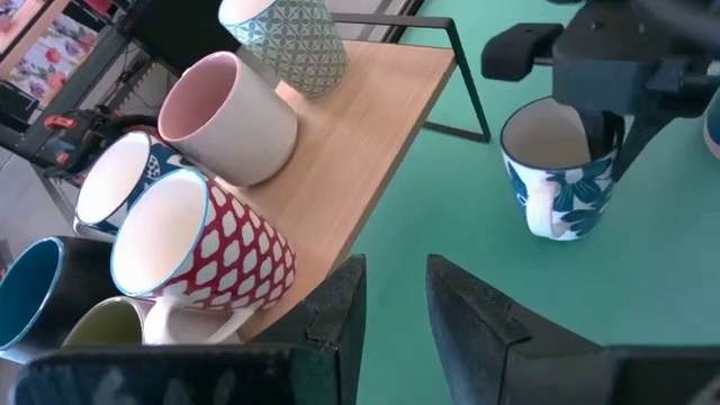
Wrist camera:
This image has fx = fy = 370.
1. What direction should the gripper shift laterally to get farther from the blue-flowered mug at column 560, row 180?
Left.
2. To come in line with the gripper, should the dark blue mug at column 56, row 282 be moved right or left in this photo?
Right.
